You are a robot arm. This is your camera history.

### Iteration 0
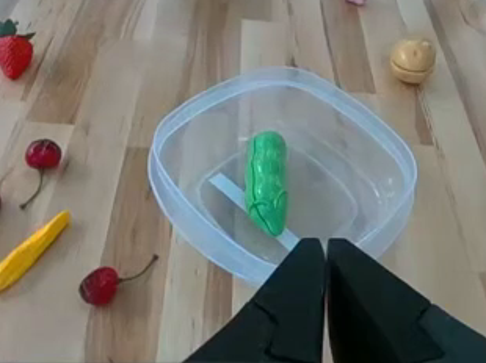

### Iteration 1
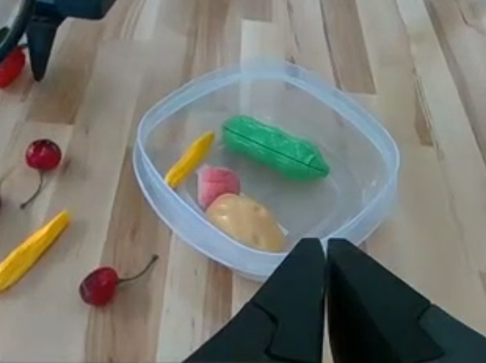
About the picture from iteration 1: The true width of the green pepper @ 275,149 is 1.2 inches.
